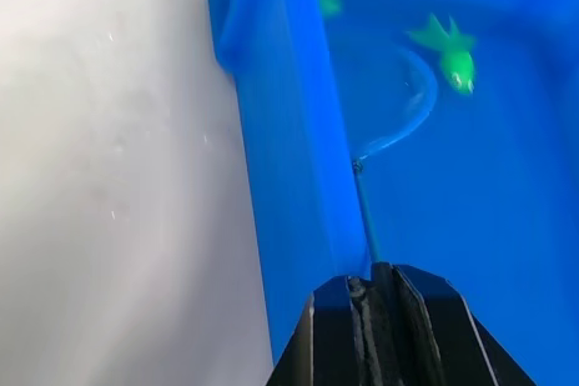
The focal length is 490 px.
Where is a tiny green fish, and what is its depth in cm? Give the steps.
Location: (447, 48)
Edge pixels: (428, 22), (473, 76)
Size in pixels = sqrt((473 - 428)^2 + (76 - 22)^2) = 70 px
Real size ≈ 3.3 cm
Depth = focal length * real size / size in pixels = 490 * 3.3 / 70 = 23.1 cm
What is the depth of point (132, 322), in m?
0.163
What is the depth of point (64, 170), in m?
0.168
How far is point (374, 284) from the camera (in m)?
0.087
